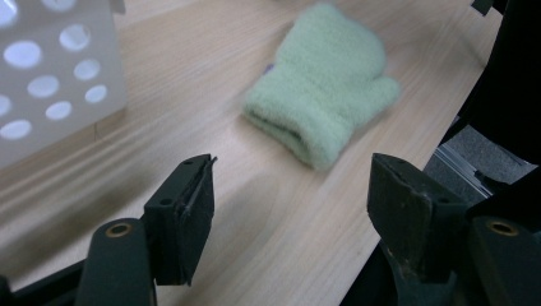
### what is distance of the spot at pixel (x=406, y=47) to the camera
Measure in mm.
I'd say 243 mm.

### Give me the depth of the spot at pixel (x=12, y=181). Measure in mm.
Approximately 111 mm.

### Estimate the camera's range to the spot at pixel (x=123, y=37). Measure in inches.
It's 6.3 in away.

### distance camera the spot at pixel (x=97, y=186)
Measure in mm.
Depth: 120 mm.

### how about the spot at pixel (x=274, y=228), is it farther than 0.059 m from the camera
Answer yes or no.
Yes

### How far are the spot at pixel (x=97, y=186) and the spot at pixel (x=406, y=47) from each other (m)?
Just about 0.255 m.

